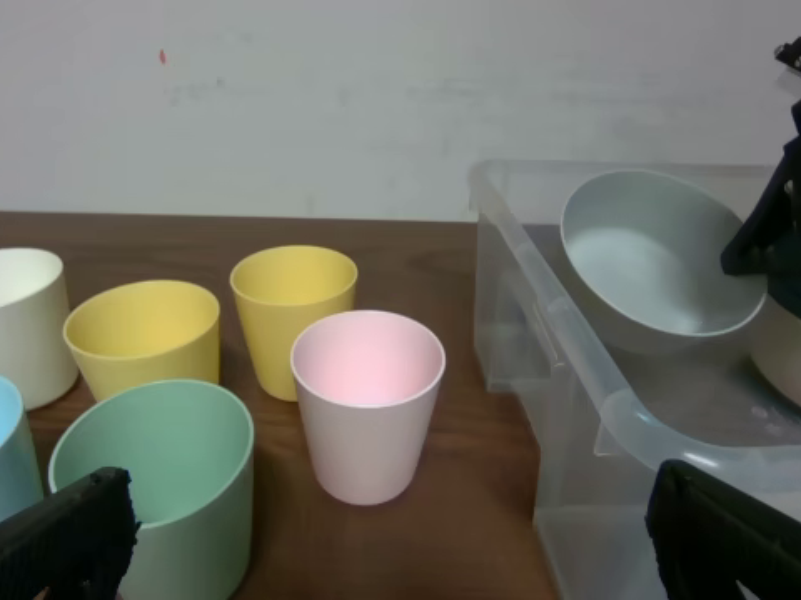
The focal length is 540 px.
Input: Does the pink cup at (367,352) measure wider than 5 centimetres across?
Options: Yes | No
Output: Yes
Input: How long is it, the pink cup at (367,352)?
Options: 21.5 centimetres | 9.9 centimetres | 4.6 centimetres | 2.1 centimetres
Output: 9.9 centimetres
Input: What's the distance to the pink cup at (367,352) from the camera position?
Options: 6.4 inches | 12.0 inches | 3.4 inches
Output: 12.0 inches
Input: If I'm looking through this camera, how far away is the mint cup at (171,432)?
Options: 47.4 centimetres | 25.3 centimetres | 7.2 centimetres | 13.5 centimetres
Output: 25.3 centimetres
